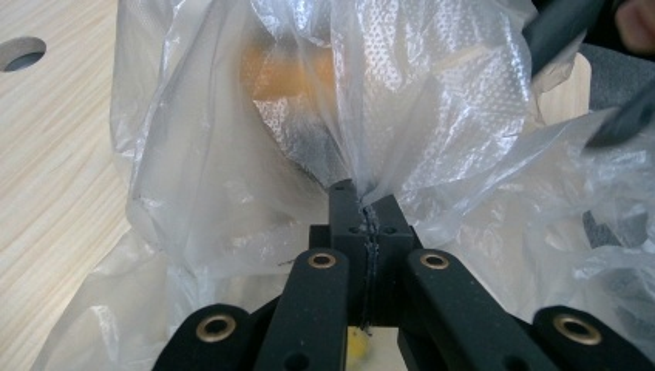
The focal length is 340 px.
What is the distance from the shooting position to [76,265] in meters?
0.223

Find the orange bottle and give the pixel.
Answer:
[286,70]

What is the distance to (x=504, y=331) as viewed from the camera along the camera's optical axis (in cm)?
5.2

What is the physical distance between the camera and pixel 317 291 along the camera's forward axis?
0.062 metres

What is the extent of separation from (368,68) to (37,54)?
1.241 ft

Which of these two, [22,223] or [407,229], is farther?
[22,223]

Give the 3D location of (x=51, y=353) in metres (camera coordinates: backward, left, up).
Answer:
(-0.198, 0.164, -0.099)

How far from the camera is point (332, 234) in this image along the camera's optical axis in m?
0.080

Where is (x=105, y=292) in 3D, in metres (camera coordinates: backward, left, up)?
(-0.215, 0.144, -0.069)

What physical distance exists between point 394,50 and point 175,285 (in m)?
0.195

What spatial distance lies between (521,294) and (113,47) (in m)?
0.414

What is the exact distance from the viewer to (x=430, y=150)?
0.124 meters

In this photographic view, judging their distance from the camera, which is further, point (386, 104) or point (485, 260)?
point (485, 260)

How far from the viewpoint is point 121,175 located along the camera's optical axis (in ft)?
0.842

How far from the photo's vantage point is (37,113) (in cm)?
28.5

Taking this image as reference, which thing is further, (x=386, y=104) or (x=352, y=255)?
(x=386, y=104)

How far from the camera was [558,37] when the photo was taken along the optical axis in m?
0.122

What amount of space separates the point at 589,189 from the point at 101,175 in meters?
0.375
